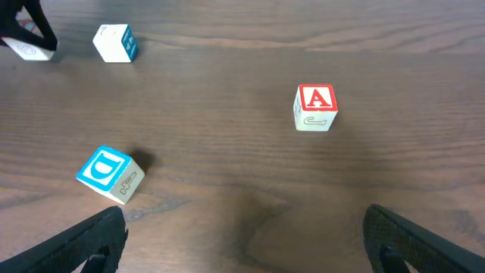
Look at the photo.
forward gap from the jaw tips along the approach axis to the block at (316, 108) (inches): 5
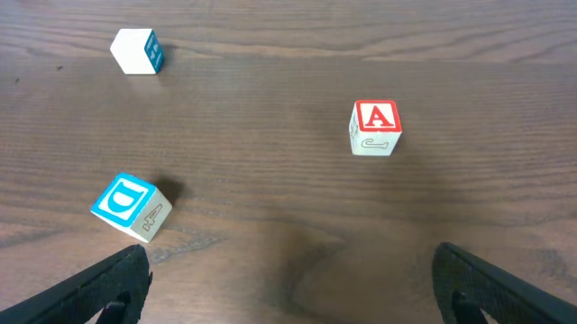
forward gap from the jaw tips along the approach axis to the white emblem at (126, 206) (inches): 3
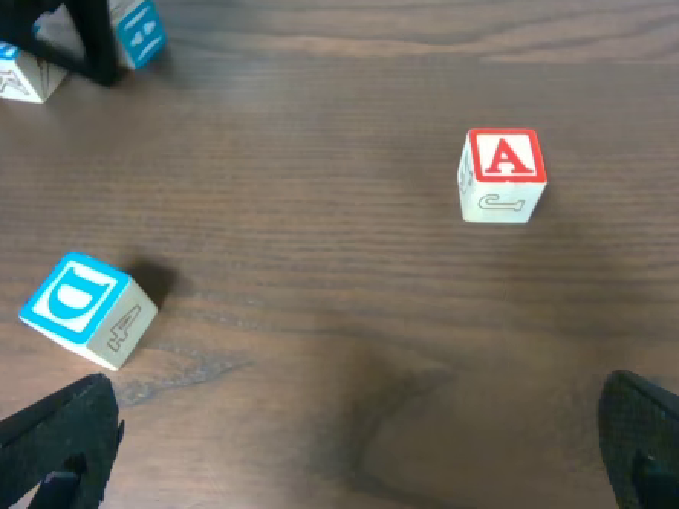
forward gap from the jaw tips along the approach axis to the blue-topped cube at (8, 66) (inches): 7
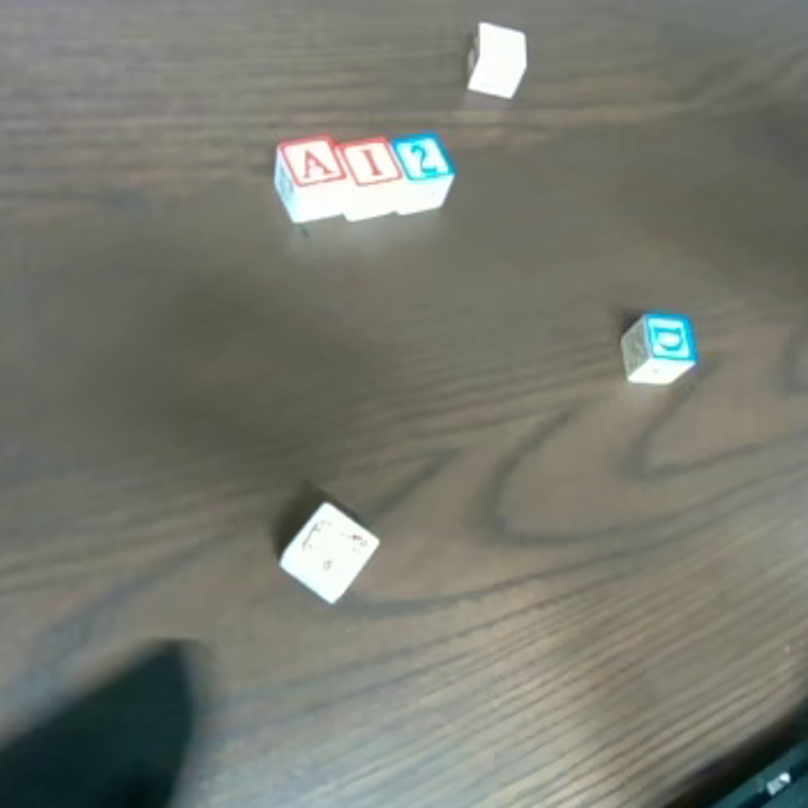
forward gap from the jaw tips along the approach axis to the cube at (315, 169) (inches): 13
